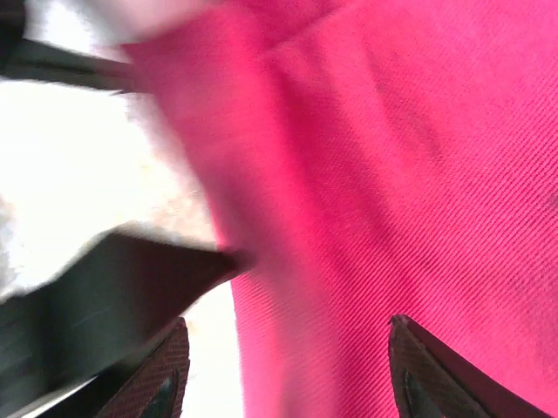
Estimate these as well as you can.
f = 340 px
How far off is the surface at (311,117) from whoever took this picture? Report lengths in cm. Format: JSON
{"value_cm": 13.9}

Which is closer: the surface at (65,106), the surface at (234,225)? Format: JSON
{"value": "surface at (234,225)"}

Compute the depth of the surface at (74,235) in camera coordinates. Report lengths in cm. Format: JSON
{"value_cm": 19.2}

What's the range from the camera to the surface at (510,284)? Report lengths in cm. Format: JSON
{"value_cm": 11.4}

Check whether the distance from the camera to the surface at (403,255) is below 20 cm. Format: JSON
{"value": true}

